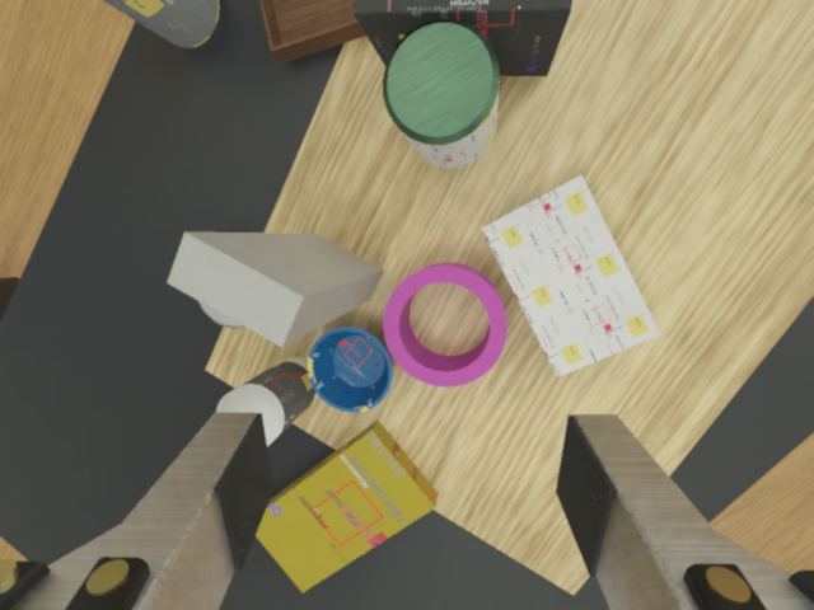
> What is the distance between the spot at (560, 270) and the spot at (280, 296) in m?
0.225
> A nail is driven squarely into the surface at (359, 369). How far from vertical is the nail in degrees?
0
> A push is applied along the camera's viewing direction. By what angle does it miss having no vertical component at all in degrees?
76
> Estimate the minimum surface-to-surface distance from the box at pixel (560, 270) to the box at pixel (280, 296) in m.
0.097
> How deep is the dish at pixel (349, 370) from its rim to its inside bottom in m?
0.028
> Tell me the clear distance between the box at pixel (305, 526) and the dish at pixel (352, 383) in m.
0.026
